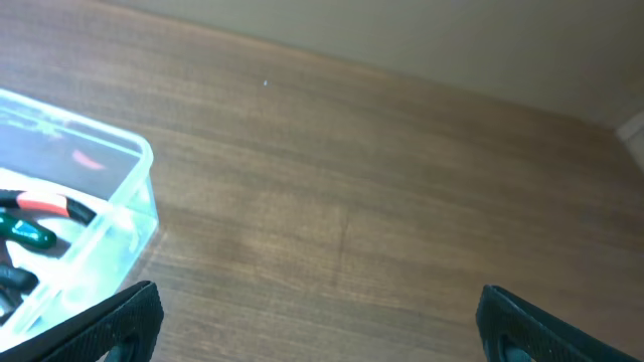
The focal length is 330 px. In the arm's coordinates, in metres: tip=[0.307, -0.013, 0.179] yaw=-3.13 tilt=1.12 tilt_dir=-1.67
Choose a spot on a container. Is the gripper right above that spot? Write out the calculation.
Container: pixel (70, 156)
Where the gripper would land: below the picture
Offset right in the picture ≈ -0.177 m
Offset up in the picture ≈ 0.147 m
Picture right, in the arm's axes = (cos(yaw), sin(yaw)) = (cos(-3.13), sin(-3.13)) = (-1.000, -0.012)
Picture up, in the arm's axes = (-sin(yaw), cos(yaw)) = (0.012, -1.000)
Move = offset right × picture right + offset up × picture up = -0.177 × (-1.000, -0.012) + 0.147 × (0.012, -1.000) = (0.179, -0.145) m
Goal = tip + move = (0.307, -0.013) + (0.179, -0.145) = (0.486, -0.158) m
Distance to move = √(0.179² + (-0.145)²) = 0.230 m
Lined up (within 0.02 m)? 0.230 ≥ 0.02, so no
